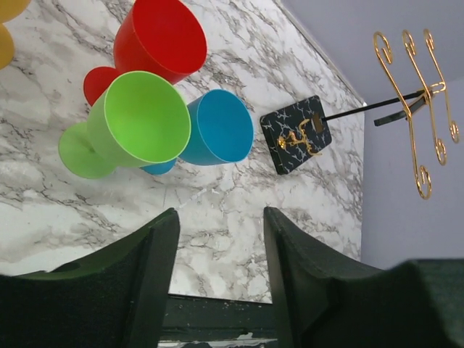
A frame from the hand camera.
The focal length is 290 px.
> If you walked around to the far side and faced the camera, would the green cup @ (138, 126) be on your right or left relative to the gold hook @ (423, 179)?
Right
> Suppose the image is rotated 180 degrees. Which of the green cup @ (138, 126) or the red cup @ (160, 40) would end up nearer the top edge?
The green cup
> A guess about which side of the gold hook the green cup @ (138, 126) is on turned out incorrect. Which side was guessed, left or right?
Right
